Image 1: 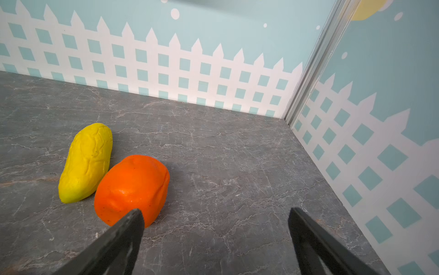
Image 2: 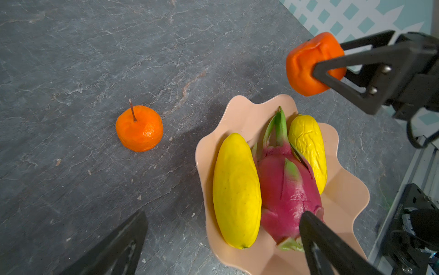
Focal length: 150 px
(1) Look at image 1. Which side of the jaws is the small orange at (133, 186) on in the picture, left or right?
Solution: left
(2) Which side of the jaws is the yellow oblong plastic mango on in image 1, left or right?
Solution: left
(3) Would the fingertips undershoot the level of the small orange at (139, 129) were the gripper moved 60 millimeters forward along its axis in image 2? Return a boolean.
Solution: True
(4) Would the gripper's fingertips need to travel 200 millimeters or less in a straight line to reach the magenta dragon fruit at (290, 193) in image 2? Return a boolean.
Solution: True
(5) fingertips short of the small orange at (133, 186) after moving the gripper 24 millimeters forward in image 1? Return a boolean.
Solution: True
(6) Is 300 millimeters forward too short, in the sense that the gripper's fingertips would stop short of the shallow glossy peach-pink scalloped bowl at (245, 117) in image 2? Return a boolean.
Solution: False
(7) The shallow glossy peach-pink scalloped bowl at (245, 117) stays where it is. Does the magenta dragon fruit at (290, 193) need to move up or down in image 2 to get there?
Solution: up
